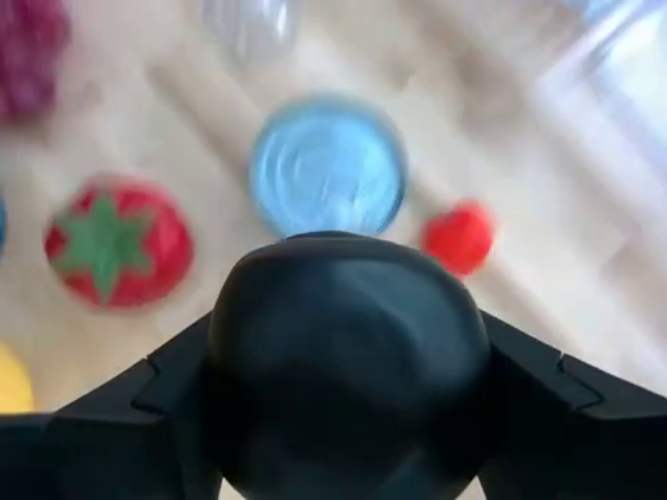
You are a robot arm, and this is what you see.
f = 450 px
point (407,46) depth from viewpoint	29.8 centimeters
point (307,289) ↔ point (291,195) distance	17.0 centimeters
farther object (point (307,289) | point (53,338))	Point (53,338)
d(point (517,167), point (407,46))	10.6 centimeters
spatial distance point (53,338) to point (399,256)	23.0 centimeters
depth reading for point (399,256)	7.8 centimeters
